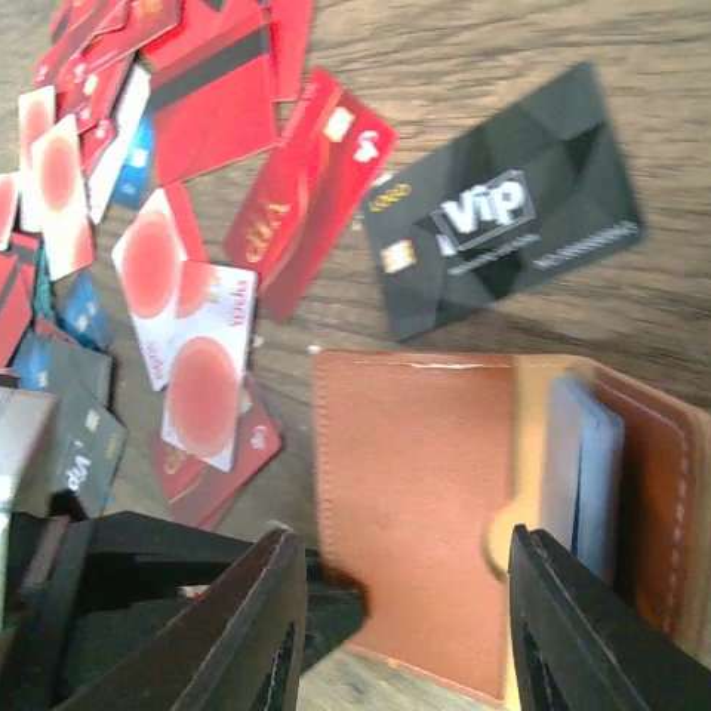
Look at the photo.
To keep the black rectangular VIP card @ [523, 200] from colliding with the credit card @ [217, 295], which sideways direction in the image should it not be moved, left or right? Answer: left
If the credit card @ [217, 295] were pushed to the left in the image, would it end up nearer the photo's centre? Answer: no
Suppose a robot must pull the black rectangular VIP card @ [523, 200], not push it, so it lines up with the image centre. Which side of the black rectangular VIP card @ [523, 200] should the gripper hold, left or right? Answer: left
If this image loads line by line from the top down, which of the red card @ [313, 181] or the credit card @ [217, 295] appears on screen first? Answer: the red card
